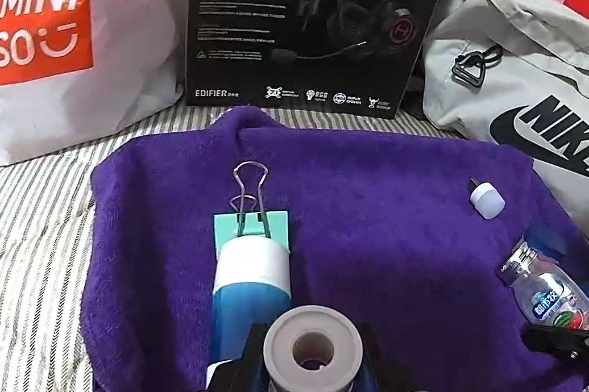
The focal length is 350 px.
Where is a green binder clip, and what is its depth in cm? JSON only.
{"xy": [251, 220], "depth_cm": 19.0}
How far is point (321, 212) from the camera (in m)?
0.227
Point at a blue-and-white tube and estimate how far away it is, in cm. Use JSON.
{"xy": [251, 282], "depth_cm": 14.7}
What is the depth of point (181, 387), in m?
0.143
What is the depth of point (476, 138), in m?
0.310
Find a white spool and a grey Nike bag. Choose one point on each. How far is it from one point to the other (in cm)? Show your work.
White spool: at (313, 382), depth: about 9.2 cm
Grey Nike bag: at (560, 117), depth: about 24.5 cm
Difference across the image: about 27.8 cm
Depth difference = 24.5 - 9.2 = 15.3 cm
Distance = sqrt(difference across the image^2 + depth difference^2) = sqrt(27.8^2 + 15.3^2) = 31.7 cm
